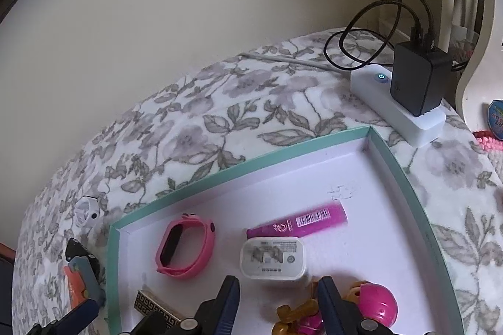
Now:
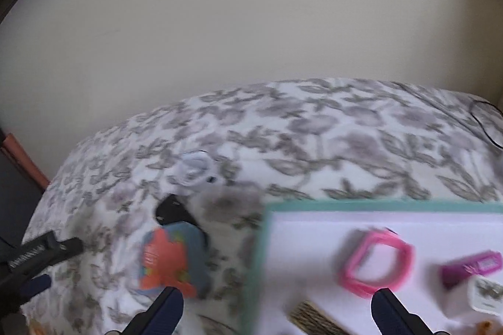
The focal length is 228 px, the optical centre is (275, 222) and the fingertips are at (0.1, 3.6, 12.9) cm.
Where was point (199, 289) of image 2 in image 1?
[97, 300]
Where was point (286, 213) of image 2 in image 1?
[126, 226]
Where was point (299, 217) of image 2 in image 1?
[137, 226]
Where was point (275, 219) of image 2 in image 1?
[123, 233]
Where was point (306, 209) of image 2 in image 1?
[136, 218]
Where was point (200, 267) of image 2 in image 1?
[94, 284]
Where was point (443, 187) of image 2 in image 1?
[264, 144]
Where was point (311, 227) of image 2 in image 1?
[147, 230]
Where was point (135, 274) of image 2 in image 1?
[69, 302]
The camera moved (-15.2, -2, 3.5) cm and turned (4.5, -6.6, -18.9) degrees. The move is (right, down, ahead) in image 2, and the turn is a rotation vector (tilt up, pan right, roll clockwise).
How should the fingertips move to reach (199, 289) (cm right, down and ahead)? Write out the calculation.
In image 1: (97, 300)
Lens distortion: too large to triangulate
Depth ≈ 18.9 cm
Right of the camera ≈ -6.8 cm
Down from the camera ≈ 6.0 cm
From the fingertips = (right, down, depth) - fingertips = (-6.8, 6.0, 18.9) - (0.1, 3.6, 12.9) = (-6.9, 2.4, 6.0) cm
Between the fingers? no
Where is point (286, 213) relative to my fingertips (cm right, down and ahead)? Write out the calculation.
In image 1: (126, 226)
Lens distortion: too large to triangulate
Depth ≈ 20.7 cm
Right of the camera = (x - centre x) · depth / focal length = (286 - 275) · 20.7 / 228 = 1.0 cm
Down from the camera = (y - centre y) · depth / focal length = (213 - 222) · 20.7 / 228 = -0.8 cm
From the fingertips = (right, down, depth) - fingertips = (1.0, -0.8, 20.7) - (0.1, 3.6, 12.9) = (0.9, -4.4, 7.8) cm
Between the fingers? no
